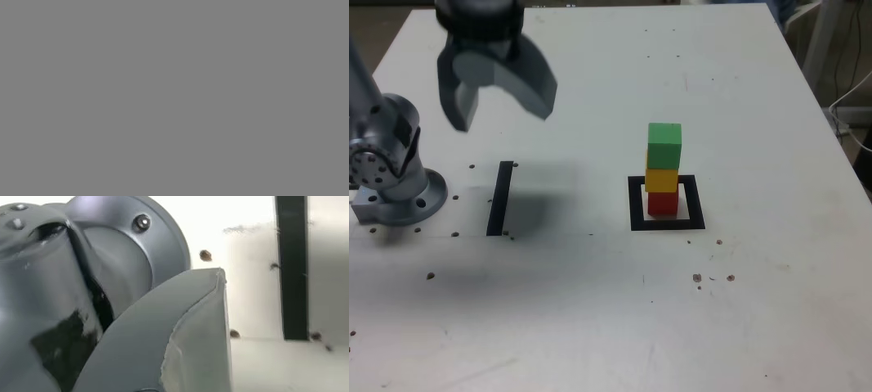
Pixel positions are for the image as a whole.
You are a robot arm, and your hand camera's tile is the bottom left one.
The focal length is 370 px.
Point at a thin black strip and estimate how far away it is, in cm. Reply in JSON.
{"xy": [290, 235], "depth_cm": 24.3}
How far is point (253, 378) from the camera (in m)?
0.318
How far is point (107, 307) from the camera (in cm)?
21.2
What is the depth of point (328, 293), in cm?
25.9
